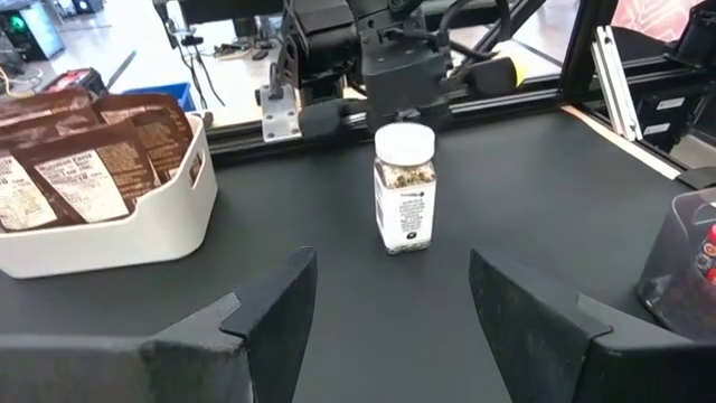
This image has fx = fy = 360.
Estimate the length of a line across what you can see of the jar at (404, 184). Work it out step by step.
True size ≈ 11.1 cm
Opposite edges: (404, 122), (404, 251)
Apparent size = 251 − 122 = 129 px
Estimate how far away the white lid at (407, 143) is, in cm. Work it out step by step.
True size ≈ 4.4 cm
Opposite edges: (375, 143), (434, 143)
Apparent size = 434 − 375 = 59 px
Distance = focal length × true size / apparent size = 360 × 4.4 / 59 = 26.8 cm
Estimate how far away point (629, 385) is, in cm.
5.1
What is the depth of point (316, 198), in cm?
39.0
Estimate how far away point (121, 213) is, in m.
0.309
